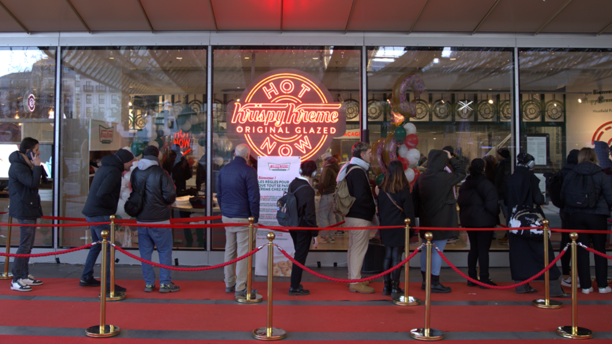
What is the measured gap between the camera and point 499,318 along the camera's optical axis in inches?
216

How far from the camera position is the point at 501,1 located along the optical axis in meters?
7.23

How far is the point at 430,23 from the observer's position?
782cm

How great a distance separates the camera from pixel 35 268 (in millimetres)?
7704

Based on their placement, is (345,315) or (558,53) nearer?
(345,315)

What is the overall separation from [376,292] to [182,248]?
11.2ft

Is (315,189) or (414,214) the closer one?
(414,214)

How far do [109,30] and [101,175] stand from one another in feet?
9.71

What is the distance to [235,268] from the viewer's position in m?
6.35

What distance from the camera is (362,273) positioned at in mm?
7419

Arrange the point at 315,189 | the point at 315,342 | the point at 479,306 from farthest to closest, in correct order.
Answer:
the point at 315,189 > the point at 479,306 > the point at 315,342

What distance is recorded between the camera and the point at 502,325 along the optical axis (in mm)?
5267

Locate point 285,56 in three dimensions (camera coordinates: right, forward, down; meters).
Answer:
(-0.35, 8.07, -1.97)

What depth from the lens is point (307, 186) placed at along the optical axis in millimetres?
6279

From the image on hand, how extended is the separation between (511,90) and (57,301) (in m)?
7.66

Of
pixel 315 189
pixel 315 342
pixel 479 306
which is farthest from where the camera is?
pixel 315 189

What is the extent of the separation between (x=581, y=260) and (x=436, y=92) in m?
3.45

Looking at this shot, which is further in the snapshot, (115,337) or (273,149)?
(273,149)

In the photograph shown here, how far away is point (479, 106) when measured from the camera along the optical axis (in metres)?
8.27

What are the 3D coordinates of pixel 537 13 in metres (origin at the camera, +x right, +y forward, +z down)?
(3.70, 7.56, -2.53)

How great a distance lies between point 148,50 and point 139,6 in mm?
954

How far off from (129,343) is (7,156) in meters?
5.52

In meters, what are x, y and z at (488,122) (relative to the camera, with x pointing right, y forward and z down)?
(3.15, 8.23, -0.87)
